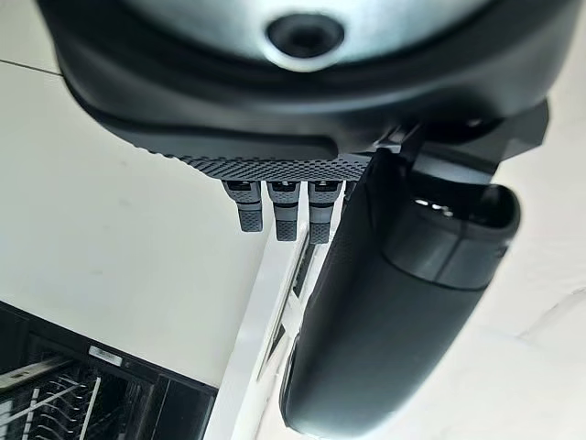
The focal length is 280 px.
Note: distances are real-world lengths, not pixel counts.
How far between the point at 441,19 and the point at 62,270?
0.626 m

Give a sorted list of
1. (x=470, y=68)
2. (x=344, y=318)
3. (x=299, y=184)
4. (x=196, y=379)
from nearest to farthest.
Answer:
(x=470, y=68), (x=344, y=318), (x=299, y=184), (x=196, y=379)

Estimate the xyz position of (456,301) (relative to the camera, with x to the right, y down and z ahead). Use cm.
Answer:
(3.3, 1.5, 6.1)

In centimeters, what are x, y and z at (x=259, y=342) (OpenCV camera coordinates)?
(-6.8, 15.9, 40.3)

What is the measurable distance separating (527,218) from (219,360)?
0.857m

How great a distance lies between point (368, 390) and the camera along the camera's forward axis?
0.075m

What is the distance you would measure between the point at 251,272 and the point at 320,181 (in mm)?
317

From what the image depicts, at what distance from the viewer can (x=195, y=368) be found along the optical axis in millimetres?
450

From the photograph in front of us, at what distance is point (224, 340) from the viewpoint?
443mm

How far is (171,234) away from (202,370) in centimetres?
22.6

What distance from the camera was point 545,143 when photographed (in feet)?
2.473

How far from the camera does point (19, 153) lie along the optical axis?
0.479 meters

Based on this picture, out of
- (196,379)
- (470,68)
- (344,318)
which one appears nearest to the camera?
(470,68)

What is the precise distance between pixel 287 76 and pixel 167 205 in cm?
46.1

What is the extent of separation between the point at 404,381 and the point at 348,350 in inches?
0.66

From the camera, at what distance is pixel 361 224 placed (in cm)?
6.4

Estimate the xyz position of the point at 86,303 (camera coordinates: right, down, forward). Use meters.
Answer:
(-0.376, 0.121, 0.473)

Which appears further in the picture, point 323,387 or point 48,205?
point 48,205

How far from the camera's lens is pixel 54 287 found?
479mm

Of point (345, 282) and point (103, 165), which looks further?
point (103, 165)

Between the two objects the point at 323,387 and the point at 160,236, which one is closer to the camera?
the point at 323,387

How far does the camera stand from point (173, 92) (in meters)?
0.053

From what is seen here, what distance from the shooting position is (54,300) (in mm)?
480
